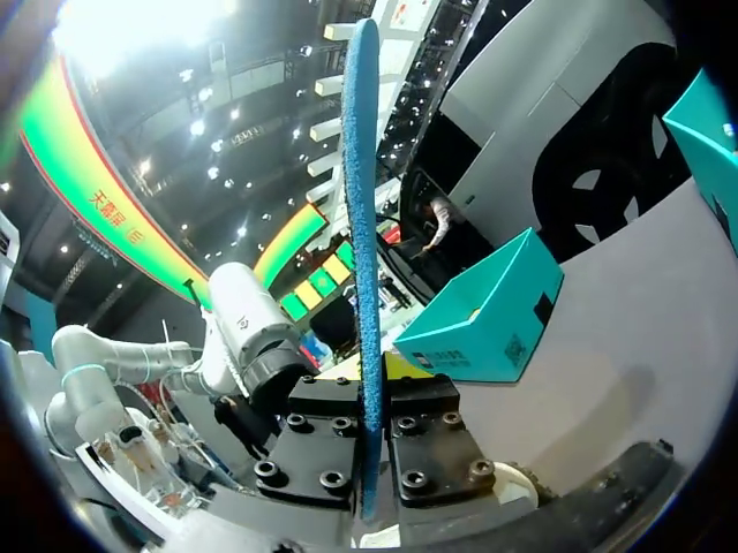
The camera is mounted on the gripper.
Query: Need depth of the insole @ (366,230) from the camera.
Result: 7.2cm.
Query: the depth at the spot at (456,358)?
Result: 41.8cm.
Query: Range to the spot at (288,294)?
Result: 714.8cm.
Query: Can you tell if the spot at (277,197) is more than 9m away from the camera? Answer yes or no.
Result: No.
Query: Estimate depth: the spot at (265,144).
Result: 514.6cm.
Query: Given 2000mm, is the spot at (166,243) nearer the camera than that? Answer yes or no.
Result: No.
